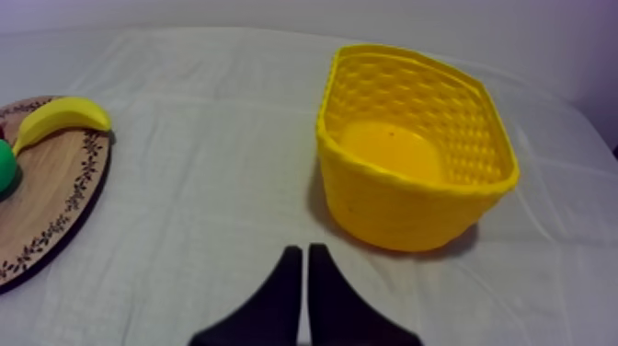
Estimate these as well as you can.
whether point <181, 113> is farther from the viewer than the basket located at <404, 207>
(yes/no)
yes
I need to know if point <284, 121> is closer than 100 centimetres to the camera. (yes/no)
yes
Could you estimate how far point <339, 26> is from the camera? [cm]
~62.1 centimetres
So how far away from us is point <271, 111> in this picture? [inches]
~17.3 inches
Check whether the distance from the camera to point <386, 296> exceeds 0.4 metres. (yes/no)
no
